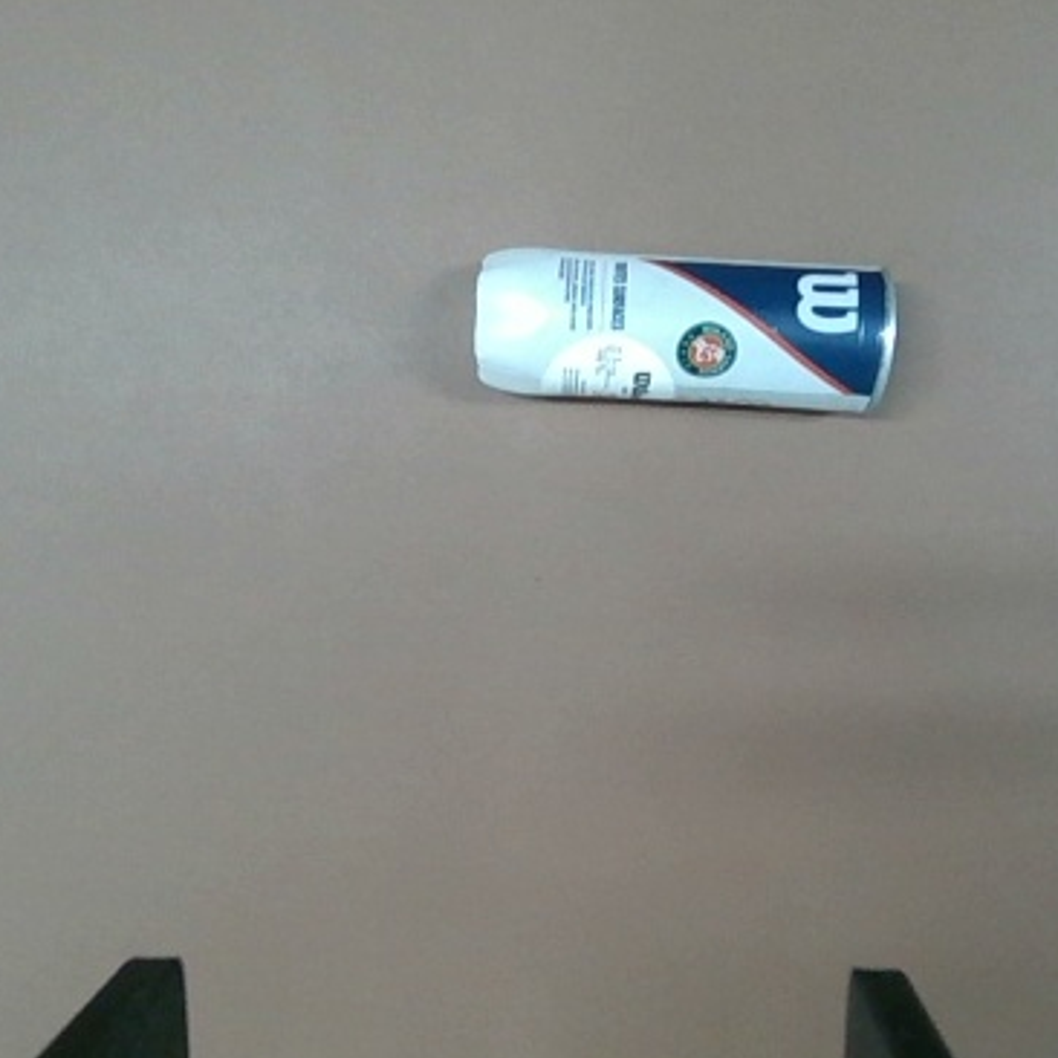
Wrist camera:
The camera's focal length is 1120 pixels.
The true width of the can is 7 centimeters.
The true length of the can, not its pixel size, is 21 centimeters.
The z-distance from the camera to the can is 56 centimeters.
